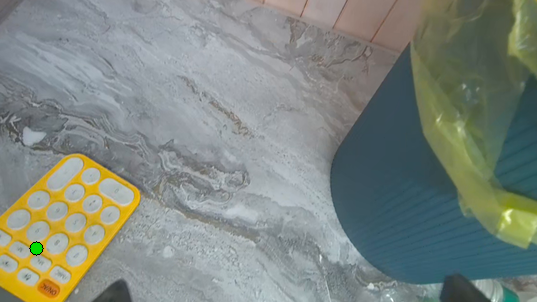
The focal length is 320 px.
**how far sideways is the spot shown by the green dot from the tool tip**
Left: 21.0 cm

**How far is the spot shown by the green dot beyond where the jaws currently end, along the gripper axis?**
13.2 cm

